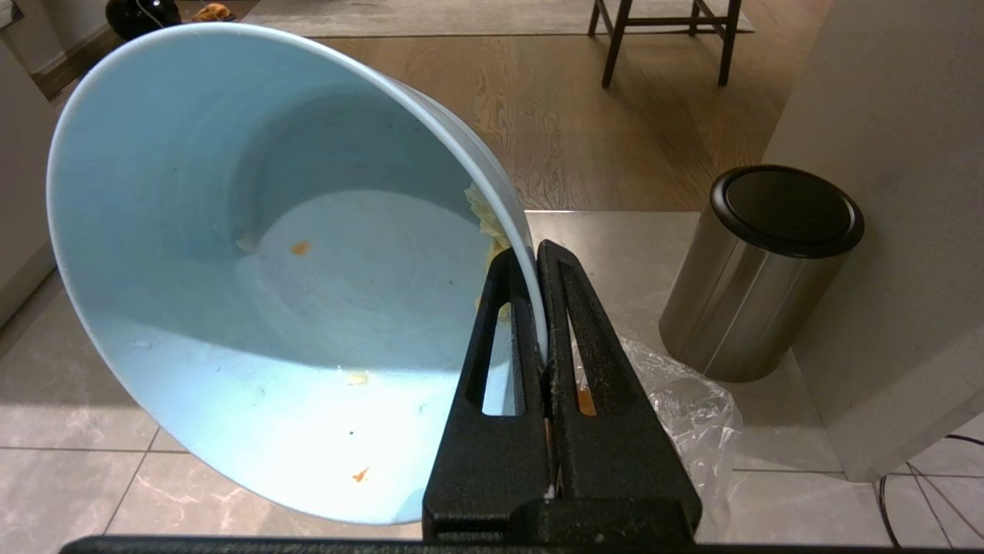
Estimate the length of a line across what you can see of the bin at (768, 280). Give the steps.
True span ~ 20.0 cm
Endpoints: (695, 232), (812, 309)
Apparent span = sqrt((812 - 695)**2 + (309 - 232)**2) = 140 px
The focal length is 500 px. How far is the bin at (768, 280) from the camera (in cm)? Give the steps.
Depth = focal length * true span / apparent span = 500 * 20.0 / 140 = 71.4 cm
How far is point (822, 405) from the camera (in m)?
0.80
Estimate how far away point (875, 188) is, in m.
0.69
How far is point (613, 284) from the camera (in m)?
1.02
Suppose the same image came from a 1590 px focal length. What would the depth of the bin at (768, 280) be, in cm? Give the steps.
Depth = focal length * true span / apparent span = 1590 * 20.0 / 140 = 227.1 cm
